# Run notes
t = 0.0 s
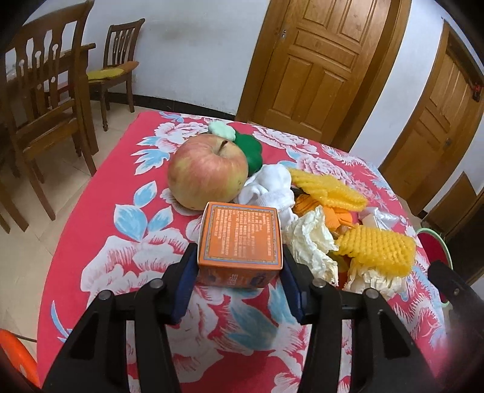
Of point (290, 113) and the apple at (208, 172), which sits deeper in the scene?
point (290, 113)
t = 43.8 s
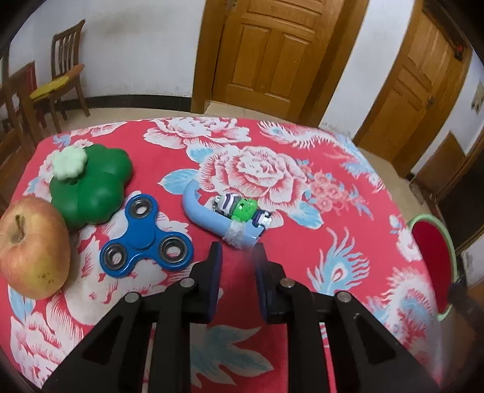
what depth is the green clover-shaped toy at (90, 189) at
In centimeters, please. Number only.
11.4
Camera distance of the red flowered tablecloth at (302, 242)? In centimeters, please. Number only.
15.2
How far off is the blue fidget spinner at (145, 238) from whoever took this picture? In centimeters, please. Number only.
11.8
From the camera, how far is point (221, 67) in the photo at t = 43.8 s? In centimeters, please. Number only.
120.7
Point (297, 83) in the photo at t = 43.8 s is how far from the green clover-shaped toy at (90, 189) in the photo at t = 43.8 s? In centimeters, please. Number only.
155.1
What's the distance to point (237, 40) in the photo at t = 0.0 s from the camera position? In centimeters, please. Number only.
96.5
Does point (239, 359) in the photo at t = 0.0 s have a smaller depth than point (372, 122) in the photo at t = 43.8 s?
yes
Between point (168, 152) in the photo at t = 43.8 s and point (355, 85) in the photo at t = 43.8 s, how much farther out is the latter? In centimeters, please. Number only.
76.3
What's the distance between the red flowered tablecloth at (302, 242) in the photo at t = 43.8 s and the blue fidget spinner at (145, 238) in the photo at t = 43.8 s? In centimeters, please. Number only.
12.6
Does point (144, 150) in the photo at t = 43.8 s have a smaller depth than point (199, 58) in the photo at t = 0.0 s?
yes
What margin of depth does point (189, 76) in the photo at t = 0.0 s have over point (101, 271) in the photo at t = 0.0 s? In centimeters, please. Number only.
112.2
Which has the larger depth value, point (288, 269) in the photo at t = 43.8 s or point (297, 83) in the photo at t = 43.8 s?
point (297, 83) in the photo at t = 43.8 s
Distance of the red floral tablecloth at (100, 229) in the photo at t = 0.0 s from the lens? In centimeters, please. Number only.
13.8
